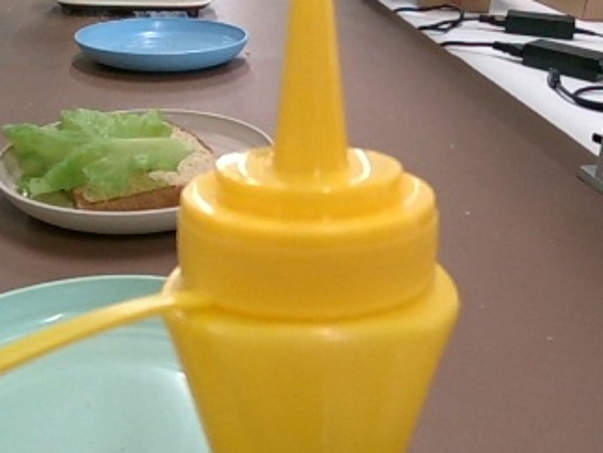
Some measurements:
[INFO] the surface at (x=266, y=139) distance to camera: 582 mm
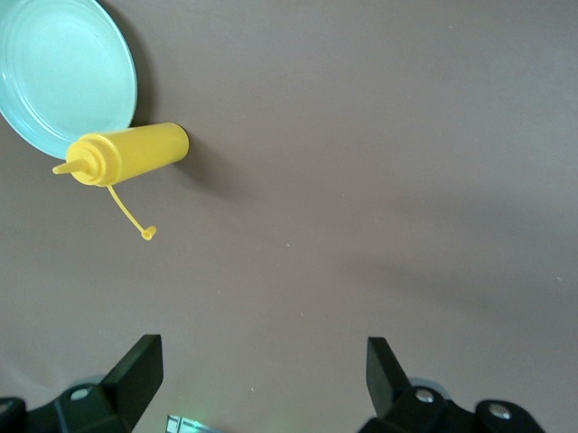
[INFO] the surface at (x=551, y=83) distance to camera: 340 mm
